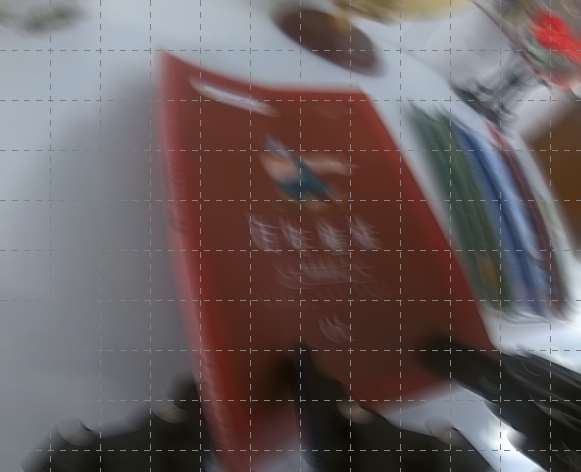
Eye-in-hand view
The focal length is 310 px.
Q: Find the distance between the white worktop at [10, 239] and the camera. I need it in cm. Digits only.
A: 9.7
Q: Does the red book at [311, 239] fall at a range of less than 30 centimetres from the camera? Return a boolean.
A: true
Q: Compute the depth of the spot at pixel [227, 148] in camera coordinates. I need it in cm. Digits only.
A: 15.1
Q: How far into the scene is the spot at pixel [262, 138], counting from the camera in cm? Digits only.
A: 17.1
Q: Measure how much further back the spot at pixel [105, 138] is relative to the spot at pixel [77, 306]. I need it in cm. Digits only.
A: 4.2
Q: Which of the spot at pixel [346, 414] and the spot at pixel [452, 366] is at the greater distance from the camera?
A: spot at pixel [452, 366]
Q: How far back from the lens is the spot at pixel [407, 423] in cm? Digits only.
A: 13.0
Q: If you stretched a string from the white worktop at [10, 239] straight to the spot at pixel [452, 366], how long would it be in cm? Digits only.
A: 20.5
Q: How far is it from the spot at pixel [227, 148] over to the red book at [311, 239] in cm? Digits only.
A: 6.3
